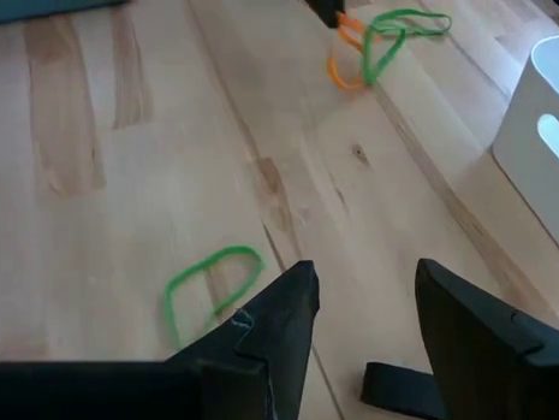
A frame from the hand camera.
[request] With respect to the gripper, is the tan strip at pixel <66, 146> located on the left or on the right?
[reply] left
[request] How much should the hand move up or down, in its own frame, to line up with the tan strip at pixel <66, 146>?
[reply] 0.3 cm up
[request] Would the gripper still be short of the tan strip at pixel <66, 146> after advancing 41 cm in the direction it points?
[reply] nope
